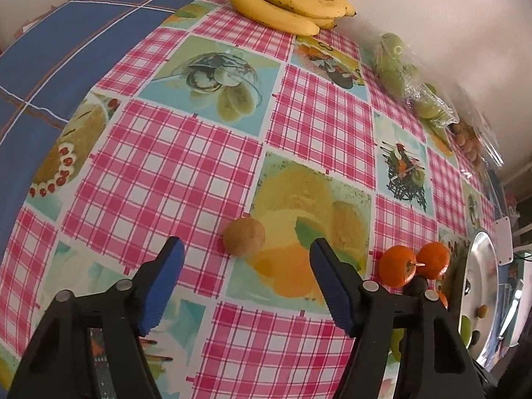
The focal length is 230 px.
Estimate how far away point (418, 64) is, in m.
0.31
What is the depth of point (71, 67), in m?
0.17
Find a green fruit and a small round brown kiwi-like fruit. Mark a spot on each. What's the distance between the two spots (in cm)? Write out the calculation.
Green fruit: at (397, 333), depth ≈ 12.9 cm
Small round brown kiwi-like fruit: at (244, 235), depth ≈ 13.0 cm
Offset across the image ≈ 16.8 cm
Depth offset = 13.0 - 12.9 = 0.1 cm
Straight-line distance = √(offset across the image² + depth offset²) = √(16.8² + 0.1²) = 16.8 cm
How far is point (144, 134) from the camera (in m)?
0.16
